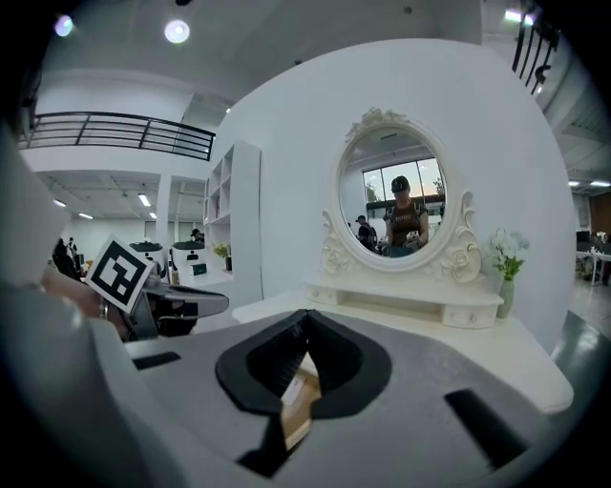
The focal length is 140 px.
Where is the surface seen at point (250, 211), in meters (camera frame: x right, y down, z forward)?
(-0.476, -0.224, 1.135)

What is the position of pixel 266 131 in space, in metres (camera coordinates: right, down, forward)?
(-0.398, -1.040, 1.177)

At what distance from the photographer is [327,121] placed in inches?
28.46

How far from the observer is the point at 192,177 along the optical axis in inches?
95.57

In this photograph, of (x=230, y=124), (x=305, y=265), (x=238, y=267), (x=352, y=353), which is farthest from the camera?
(x=230, y=124)

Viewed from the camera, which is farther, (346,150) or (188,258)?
(188,258)

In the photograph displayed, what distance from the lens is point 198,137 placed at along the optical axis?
100.44 inches

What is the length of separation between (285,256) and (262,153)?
99.6 cm

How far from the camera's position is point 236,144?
40.82 inches

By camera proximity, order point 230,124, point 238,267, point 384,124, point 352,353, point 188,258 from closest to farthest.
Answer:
point 352,353
point 384,124
point 238,267
point 188,258
point 230,124

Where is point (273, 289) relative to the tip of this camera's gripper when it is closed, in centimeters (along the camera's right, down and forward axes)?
(-26.4, 35.3, 97.2)

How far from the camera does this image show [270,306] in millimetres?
570

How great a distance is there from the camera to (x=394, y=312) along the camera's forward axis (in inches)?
17.64

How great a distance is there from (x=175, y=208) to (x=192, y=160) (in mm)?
1871

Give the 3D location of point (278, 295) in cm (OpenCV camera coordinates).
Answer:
(-15.1, 29.7, 69.5)

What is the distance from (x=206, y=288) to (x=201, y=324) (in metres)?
0.256

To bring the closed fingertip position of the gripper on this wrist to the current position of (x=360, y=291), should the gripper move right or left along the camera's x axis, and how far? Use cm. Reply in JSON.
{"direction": "right", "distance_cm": 19.5}

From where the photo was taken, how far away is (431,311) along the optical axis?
0.387m

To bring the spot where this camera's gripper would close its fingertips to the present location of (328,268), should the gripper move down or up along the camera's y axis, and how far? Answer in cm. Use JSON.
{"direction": "down", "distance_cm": 9.7}

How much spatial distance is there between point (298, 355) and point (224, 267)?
59.57 inches

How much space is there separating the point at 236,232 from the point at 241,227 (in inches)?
2.18

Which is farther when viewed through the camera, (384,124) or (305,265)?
(305,265)

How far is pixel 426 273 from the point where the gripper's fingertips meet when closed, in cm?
54.5

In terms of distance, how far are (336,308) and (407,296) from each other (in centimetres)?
26.7

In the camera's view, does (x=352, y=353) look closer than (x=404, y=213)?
Yes

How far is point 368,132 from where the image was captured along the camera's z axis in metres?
0.555

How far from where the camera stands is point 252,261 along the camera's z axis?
3.698ft
